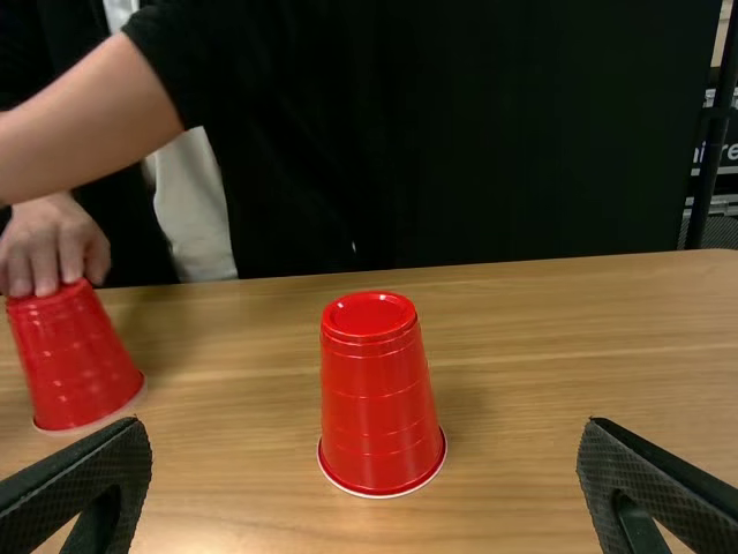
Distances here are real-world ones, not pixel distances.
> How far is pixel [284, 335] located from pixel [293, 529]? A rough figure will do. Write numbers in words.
Twenty-four centimetres
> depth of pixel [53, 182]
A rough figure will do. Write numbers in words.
Thirty-five centimetres
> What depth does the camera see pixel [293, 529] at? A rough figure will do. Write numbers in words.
Twenty-eight centimetres
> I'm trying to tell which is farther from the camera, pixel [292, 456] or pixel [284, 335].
Pixel [284, 335]
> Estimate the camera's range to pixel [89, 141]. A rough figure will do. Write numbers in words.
Thirty-four centimetres
